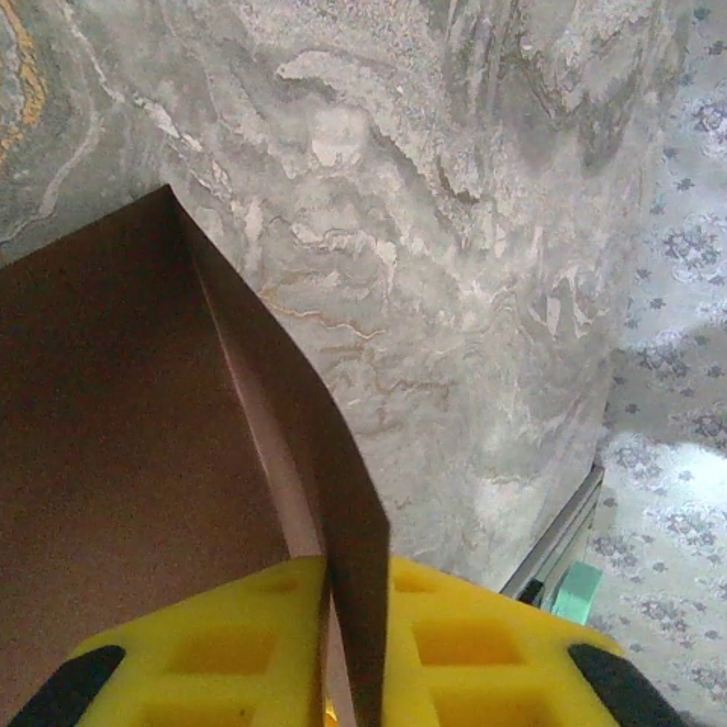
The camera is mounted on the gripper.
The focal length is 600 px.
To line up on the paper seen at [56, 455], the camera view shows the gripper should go up.
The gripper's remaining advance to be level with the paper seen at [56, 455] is 0.020 m.
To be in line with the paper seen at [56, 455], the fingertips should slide 0.052 m to the left.
